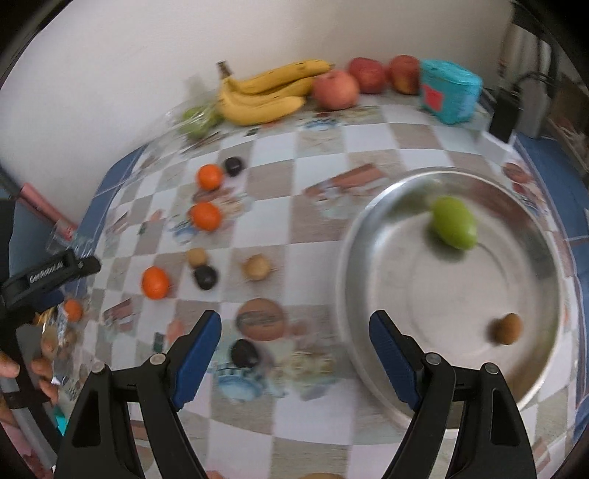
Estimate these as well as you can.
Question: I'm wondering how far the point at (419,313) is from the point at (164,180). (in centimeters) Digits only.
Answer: 43.5

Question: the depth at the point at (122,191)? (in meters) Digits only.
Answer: 0.405

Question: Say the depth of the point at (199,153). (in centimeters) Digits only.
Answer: 35.6

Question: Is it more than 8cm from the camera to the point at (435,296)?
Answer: Yes.

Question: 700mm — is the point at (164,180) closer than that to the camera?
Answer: Yes.

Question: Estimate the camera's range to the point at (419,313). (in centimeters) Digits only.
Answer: 16.3

